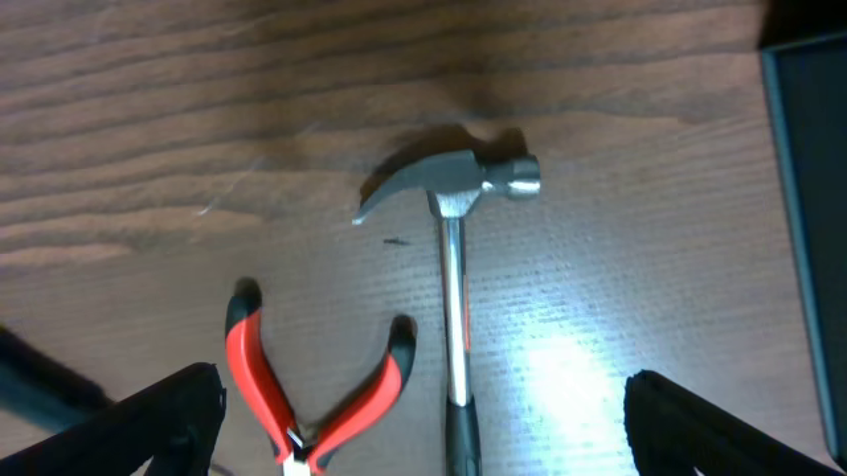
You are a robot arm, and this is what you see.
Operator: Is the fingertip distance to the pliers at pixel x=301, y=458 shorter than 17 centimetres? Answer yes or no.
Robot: yes
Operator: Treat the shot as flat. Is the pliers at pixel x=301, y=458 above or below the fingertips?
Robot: below
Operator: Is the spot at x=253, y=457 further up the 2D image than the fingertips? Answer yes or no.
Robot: no
